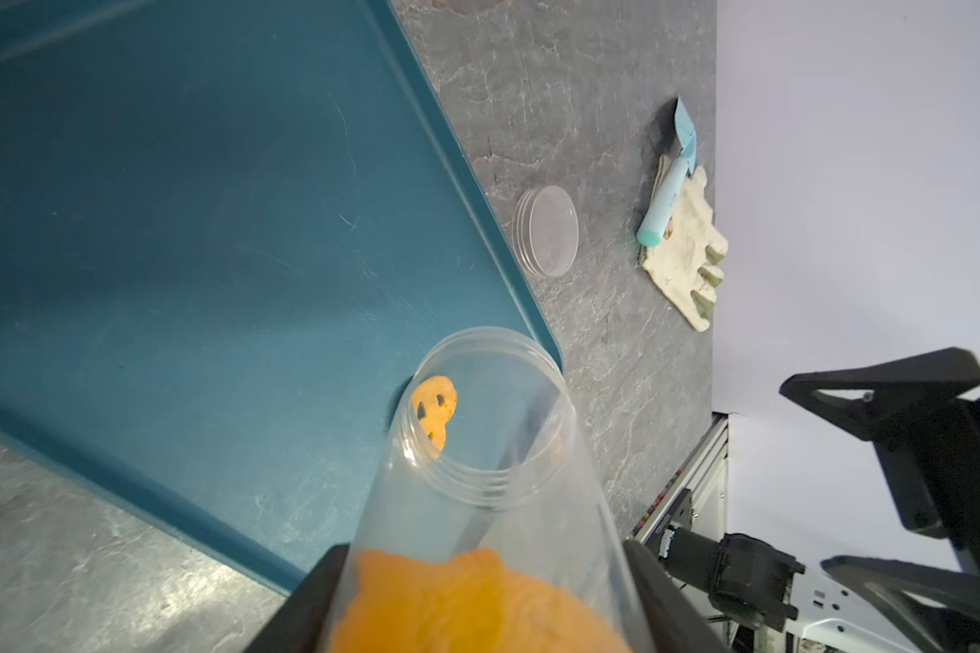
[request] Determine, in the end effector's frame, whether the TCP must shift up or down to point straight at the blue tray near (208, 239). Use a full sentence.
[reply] In the tool frame, pointing straight at the blue tray near (208, 239) requires the gripper to move up.
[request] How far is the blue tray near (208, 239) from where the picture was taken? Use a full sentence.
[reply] The z-distance from the camera to the blue tray near (208, 239) is 0.156 meters.
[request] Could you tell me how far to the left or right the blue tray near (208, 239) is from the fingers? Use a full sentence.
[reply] Laterally, the blue tray near (208, 239) lies away from the gripper tips by 0.106 meters to the left.
